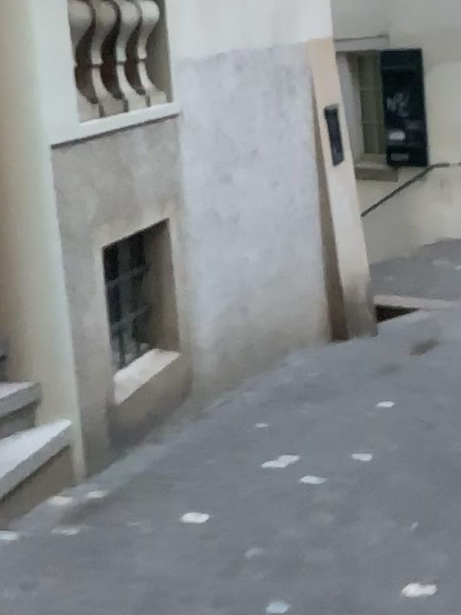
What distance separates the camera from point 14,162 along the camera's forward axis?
4889mm

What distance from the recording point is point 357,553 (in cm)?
424

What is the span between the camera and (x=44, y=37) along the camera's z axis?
4830mm

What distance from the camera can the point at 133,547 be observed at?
434cm
